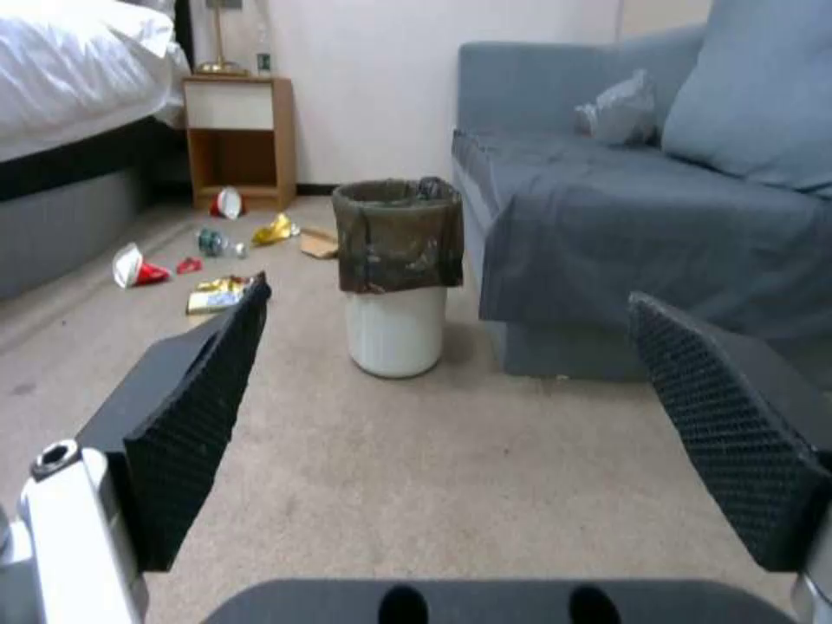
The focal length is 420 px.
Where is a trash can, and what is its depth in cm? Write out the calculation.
Pixel: (399, 226)
Edge pixels: (340, 282), (462, 273)
Size in the image = √((462 − 340)² + (282 − 273)²) = 122 px
Real size ≈ 22.9 cm
Distance = focal length × real size ÷ size in the image = 420 × 22.9 ÷ 122 = 78.8 cm
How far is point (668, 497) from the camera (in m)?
0.568
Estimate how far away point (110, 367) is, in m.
0.806
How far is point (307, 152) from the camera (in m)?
2.046
